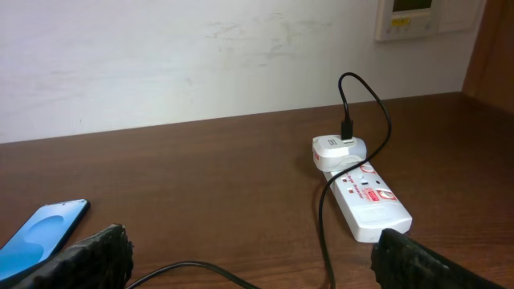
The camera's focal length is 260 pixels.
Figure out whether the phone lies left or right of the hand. left
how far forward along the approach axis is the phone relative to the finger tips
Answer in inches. 6.7 inches
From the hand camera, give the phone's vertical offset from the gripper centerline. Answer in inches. 6.7 inches down
